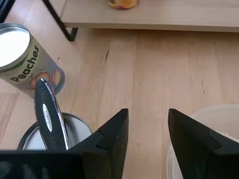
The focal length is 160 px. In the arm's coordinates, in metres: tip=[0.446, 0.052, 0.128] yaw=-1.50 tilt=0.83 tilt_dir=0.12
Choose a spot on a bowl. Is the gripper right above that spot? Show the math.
Bowl: at (236, 131)
Spot straight below the gripper: (149, 147)
Error right in the image: about 0.117 m
Error up in the image: about 0.017 m
Image right, in the arm's axes = (cos(yaw), sin(yaw)) = (cos(-1.50), sin(-1.50)) = (0.071, -0.997)
Image up, in the arm's axes = (-sin(yaw), cos(yaw)) = (0.997, 0.071)
Move = error right * image right + error up * image up = 0.117 * (0.071, -0.997) + 0.017 * (0.997, 0.071) = (0.025, -0.115) m
Target = tip + move = (0.446, 0.052) + (0.025, -0.115) = (0.471, -0.063) m
Length of the move = sqrt(0.025^2 + (-0.115)^2) = 0.118 m
Lined up (within 0.02 m)? 0.118 >= 0.02, so no
